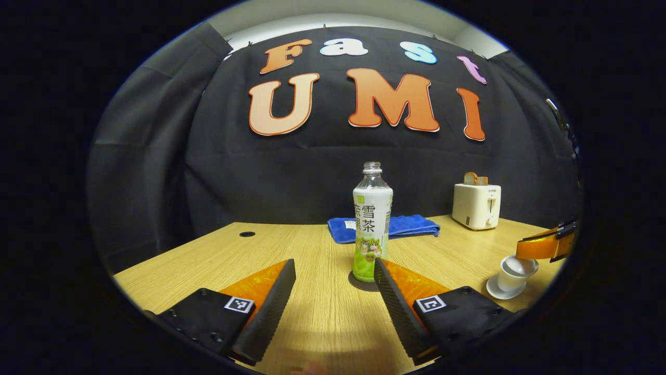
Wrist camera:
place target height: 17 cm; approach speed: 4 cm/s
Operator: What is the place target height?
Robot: 17 cm
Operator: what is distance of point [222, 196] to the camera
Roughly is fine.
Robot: Around 55 cm.
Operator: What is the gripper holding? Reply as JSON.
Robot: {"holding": null}
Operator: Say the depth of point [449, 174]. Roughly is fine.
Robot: Around 54 cm.
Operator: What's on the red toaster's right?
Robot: The toaster is white, not red, and a white cup on a saucer is to its right, nearer the camera.
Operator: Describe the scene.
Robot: A two-jaw gripper with orange and black fingers reaches over a light wooden table with a bottled drink, a folded blue cloth, a toaster and a white cup on a saucer. Behind the table hangs a black curtain with colourful letters spelling "Fast UMI". The view is a round fisheye image with dark corners.
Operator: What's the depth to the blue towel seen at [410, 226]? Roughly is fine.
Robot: Around 43 cm.
